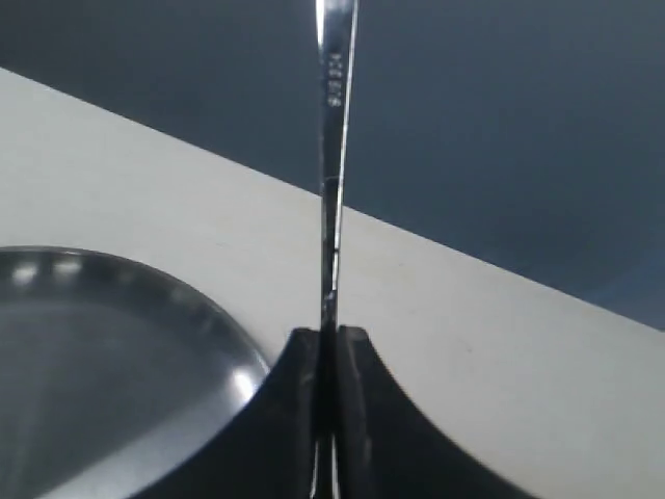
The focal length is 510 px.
Prompt: between pixel column 372, row 192 and pixel column 33, row 353 which is further from camera
Response: Pixel column 372, row 192.

Prompt: between the plate at column 95, row 343 and pixel column 458, row 294 which is further from camera
Response: Pixel column 458, row 294.

Prompt: between pixel column 127, row 253 and pixel column 530, row 137 which is further from camera
Response: Pixel column 530, row 137.

Prompt: between pixel column 627, row 385 and pixel column 50, row 282 which is further from camera
Response: Pixel column 627, row 385.

